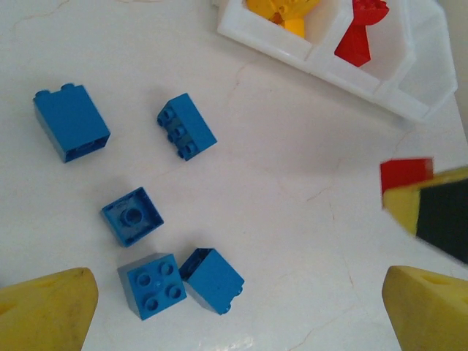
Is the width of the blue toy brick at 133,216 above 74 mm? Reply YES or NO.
NO
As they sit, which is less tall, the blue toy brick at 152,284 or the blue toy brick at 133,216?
the blue toy brick at 133,216
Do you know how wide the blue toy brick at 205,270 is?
31 mm
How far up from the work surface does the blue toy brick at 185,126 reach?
31 mm
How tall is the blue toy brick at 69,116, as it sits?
31 mm
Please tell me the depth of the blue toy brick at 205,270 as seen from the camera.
212 mm
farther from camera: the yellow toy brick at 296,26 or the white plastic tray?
the white plastic tray
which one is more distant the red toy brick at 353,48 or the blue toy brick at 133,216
the red toy brick
